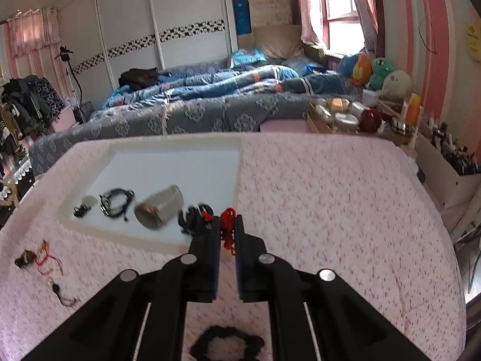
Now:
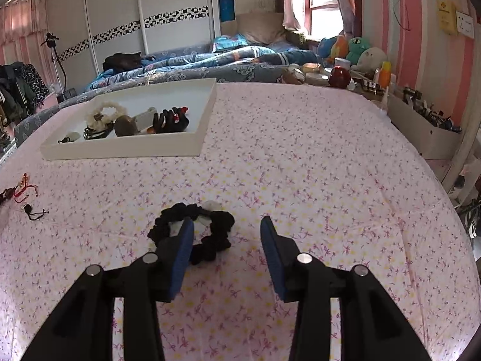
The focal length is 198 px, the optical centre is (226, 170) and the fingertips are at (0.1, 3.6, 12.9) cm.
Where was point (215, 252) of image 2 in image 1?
out of view
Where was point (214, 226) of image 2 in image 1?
[248, 349]
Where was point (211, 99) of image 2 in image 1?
[239, 169]
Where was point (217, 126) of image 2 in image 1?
[247, 214]
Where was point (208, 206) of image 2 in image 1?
[243, 327]
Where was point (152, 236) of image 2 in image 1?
[195, 354]
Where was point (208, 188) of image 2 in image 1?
[240, 303]
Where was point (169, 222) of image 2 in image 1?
[207, 340]
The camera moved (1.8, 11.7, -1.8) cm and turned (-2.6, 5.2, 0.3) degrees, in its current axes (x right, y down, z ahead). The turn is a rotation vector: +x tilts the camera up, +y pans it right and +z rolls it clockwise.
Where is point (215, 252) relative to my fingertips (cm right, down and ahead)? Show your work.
In image 1: out of view, so can't triangulate
Depth ≈ 14.0 cm
Right of the camera ≈ -0.8 cm
Down from the camera ≈ 6.2 cm
Offset = (right, down, depth) - fingertips = (-0.8, 6.2, 14.0) - (0.1, 3.6, 12.9) = (-0.9, 2.6, 1.1) cm
Would the fingertips close on that exact spot? no
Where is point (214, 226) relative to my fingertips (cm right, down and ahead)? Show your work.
In image 1: (248, 349)
Lens distortion: too large to triangulate
Depth ≈ 15.4 cm
Right of the camera = (x - centre x) · depth / focal length = (214 - 226) · 15.4 / 198 = -0.9 cm
Down from the camera = (y - centre y) · depth / focal length = (226 - 170) · 15.4 / 198 = 4.4 cm
Offset = (right, down, depth) - fingertips = (-0.9, 4.4, 15.4) - (0.1, 3.6, 12.9) = (-1.0, 0.8, 2.5) cm
Would the fingertips close on that exact spot? no
